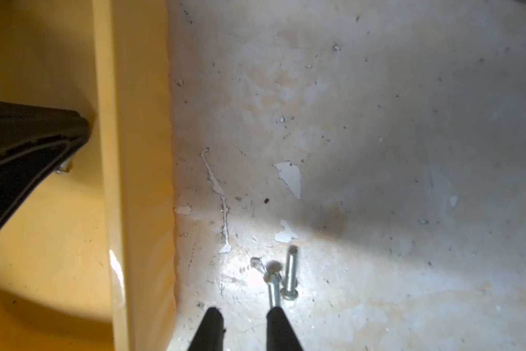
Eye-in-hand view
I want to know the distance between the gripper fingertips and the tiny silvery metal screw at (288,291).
58 millimeters.

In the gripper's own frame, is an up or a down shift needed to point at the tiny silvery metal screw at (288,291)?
Down.

